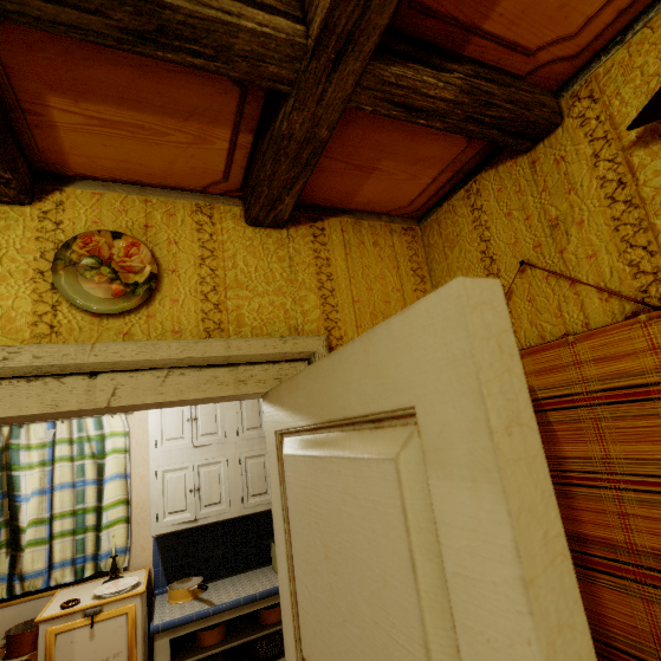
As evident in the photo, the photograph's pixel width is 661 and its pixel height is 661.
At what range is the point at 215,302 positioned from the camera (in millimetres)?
1413

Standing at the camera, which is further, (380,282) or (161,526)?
(161,526)

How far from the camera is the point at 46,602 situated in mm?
2914

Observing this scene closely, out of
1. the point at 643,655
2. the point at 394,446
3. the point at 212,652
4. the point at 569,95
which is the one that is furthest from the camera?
the point at 212,652

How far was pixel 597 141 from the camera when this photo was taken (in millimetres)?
1113

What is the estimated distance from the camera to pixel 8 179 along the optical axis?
115 cm

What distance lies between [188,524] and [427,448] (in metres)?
3.12

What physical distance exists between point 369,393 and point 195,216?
1.14 m

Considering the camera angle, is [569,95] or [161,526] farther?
[161,526]

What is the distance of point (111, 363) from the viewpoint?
3.85ft

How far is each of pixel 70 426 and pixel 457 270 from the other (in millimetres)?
3361

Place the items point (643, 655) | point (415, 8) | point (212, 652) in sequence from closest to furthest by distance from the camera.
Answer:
point (415, 8) → point (643, 655) → point (212, 652)

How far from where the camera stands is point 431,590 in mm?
538

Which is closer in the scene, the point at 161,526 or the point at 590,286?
the point at 590,286

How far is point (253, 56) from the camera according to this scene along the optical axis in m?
0.88

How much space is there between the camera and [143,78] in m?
1.02

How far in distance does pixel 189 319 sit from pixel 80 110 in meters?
0.67

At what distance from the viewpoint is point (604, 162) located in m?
1.10

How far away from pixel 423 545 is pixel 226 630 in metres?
3.37

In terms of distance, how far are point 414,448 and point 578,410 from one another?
87 centimetres

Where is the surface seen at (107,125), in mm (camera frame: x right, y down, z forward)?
(-665, -609, 1155)

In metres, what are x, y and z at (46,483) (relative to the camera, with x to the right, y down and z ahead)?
(-2.30, 1.24, 3.14)

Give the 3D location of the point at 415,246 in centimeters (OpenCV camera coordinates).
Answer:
(42, -41, 187)
